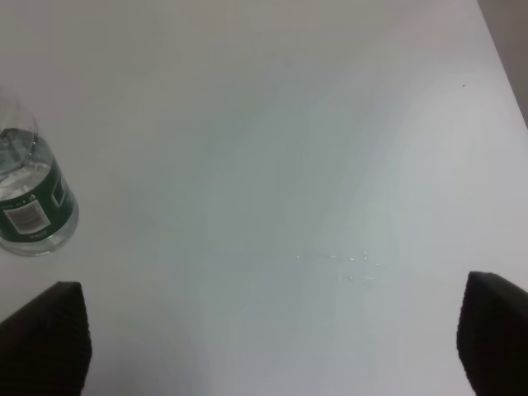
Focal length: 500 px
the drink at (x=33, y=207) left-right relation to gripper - left
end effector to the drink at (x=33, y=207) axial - 20 cm
